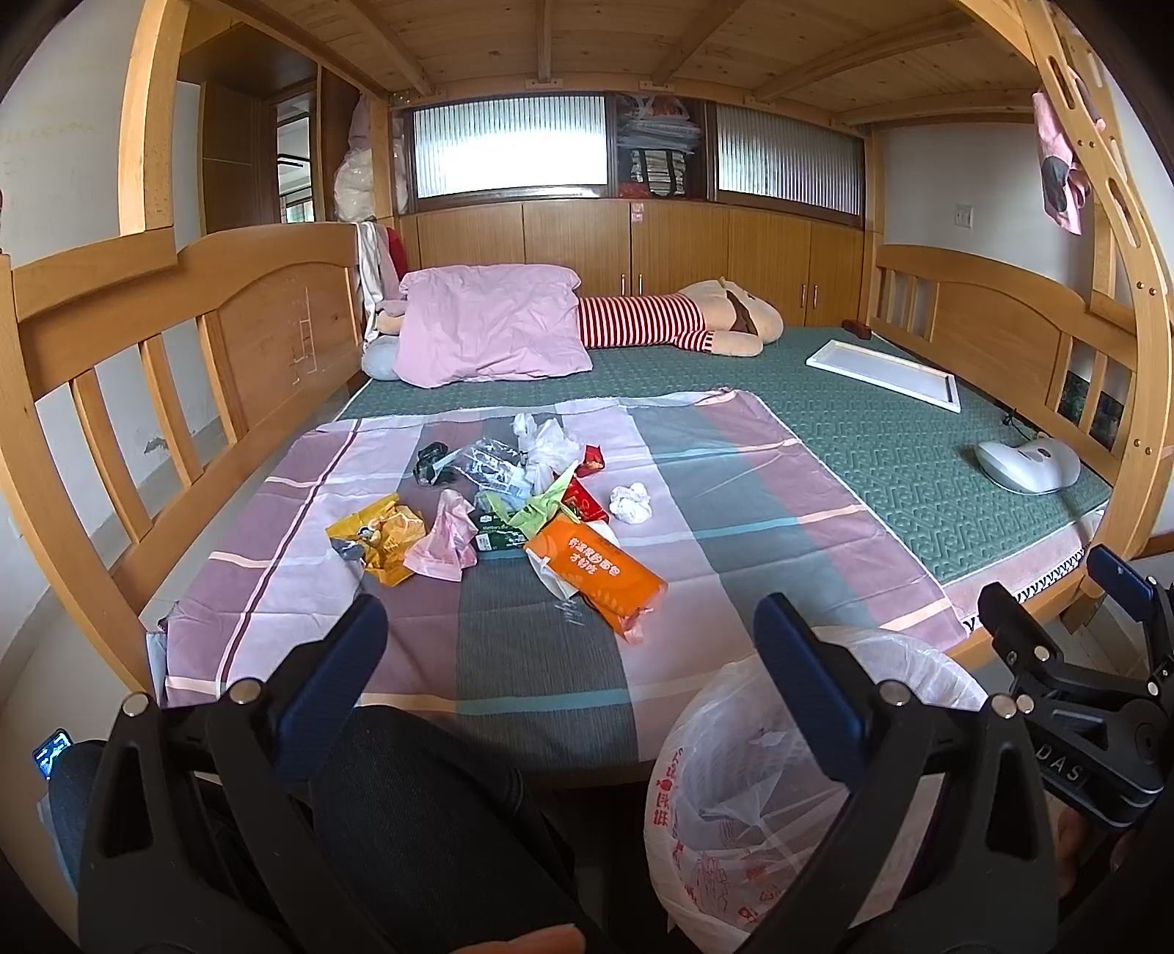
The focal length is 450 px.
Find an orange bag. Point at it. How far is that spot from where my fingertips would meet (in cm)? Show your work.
Where the fingertips would meet: at (569, 590), depth ~ 13.1 cm
Orange bag: at (621, 588), depth ~ 39.9 cm
Ahead = object depth - fingertip depth = 39.9 - 13.1 = 26.8 cm
Right of the fingertips ~ 4.7 cm
Down from the fingertips ~ 7.0 cm
Straight-line distance = sqrt(ahead**2 + right**2 + down**2) = sqrt(26.8**2 + 4.7**2 + 7.0**2) = 28.1 cm
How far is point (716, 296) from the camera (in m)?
1.28
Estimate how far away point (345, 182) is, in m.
1.27
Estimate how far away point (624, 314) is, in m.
1.26
